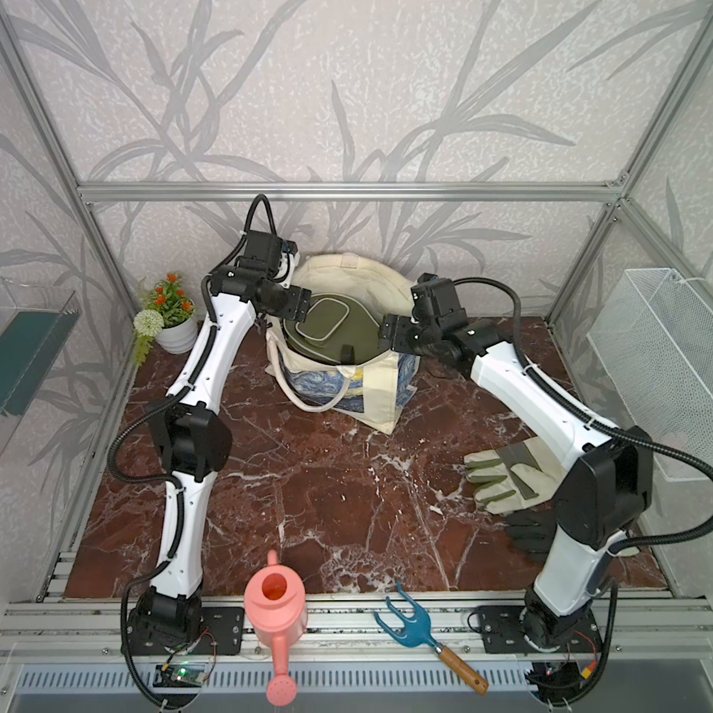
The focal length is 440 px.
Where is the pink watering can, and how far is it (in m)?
(276, 612), 0.669 m
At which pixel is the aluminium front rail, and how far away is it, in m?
(678, 624), 0.769 m
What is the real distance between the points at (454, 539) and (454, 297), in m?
0.49
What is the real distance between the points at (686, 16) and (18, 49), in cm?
114.7
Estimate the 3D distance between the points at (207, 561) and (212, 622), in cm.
10.7
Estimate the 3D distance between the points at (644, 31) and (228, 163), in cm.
79.5
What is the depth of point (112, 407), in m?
1.10
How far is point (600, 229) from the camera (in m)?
1.03
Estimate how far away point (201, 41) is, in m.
0.77
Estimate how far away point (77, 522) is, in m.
0.90
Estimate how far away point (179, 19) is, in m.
0.74
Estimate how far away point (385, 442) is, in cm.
99.0
